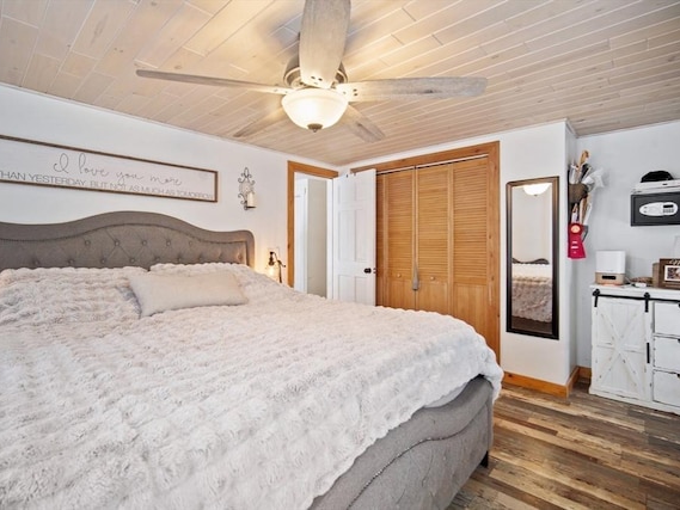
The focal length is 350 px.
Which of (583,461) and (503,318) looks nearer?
(583,461)

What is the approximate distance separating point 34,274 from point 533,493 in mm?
3027

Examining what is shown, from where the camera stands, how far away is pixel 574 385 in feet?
10.9

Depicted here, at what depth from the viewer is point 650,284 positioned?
10.1ft

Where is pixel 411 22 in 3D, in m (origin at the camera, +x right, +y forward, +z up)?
(0.33, 1.64, 1.08)

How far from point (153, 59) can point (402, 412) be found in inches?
85.8

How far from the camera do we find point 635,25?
1.71 metres

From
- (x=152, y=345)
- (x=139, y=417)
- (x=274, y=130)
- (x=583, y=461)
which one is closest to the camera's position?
(x=139, y=417)

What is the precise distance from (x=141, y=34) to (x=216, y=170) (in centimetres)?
168

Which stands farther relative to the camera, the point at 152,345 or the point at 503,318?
the point at 503,318

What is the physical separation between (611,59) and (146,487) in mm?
2750

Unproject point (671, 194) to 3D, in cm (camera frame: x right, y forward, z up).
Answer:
(271, 302, 50)

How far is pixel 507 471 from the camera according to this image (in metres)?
2.01

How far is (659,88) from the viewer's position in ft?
7.89

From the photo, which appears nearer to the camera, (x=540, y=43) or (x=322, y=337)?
(x=322, y=337)

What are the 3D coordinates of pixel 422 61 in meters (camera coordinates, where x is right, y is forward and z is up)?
(0.45, 1.98, 1.08)

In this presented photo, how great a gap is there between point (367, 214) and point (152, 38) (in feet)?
9.15

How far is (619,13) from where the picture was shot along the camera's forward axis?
162 cm

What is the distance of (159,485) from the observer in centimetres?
66

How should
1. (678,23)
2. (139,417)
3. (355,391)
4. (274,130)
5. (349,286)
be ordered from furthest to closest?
1. (349,286)
2. (274,130)
3. (678,23)
4. (355,391)
5. (139,417)

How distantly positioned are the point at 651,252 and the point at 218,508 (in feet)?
12.8

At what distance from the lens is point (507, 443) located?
7.53 ft

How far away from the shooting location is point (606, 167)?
336cm
